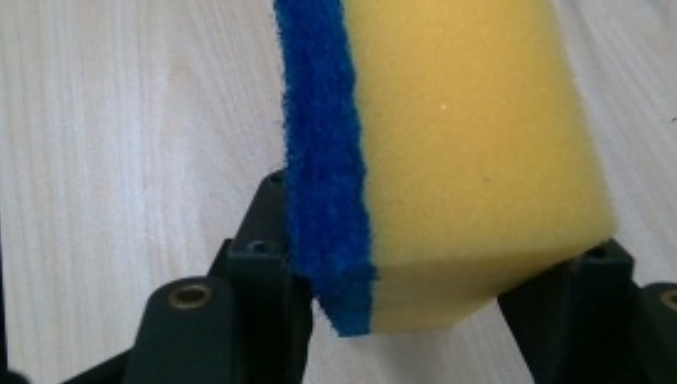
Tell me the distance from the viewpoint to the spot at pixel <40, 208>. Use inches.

The depth is 7.2 inches.

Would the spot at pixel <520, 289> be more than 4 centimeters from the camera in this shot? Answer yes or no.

yes

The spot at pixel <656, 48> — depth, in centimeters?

That's 17.8 centimeters.

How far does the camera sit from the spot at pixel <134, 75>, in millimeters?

Maybe 195 millimeters.

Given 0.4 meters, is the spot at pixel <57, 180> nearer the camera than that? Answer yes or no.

yes

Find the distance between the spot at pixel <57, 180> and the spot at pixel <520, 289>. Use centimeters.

Roughly 16.1 centimeters in a straight line.

